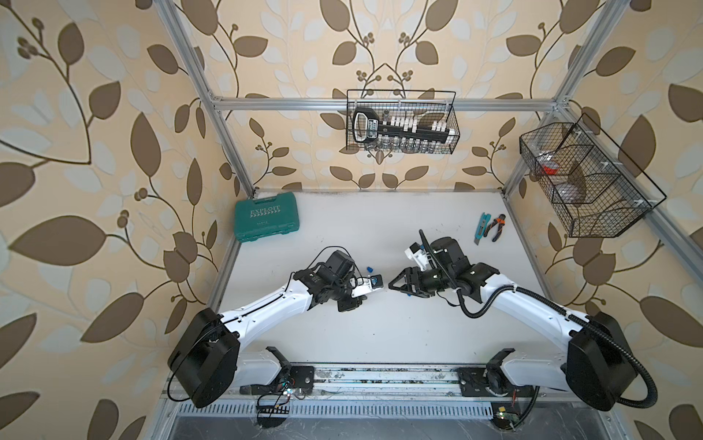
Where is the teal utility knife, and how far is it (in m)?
(481, 226), 1.093 m
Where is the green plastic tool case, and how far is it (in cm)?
(258, 216), 107.4 cm
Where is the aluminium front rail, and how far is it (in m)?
(338, 381), 0.766 m
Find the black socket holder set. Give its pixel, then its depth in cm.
(367, 124), 85.1 cm
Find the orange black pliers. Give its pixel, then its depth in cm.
(500, 222), 109.9 cm
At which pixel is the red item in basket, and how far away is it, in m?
(549, 167), 0.821 m
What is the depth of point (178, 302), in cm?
80.3
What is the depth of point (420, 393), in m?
0.745
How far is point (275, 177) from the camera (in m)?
1.209
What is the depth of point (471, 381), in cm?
74.8
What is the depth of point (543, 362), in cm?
54.0
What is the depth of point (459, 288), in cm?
60.6
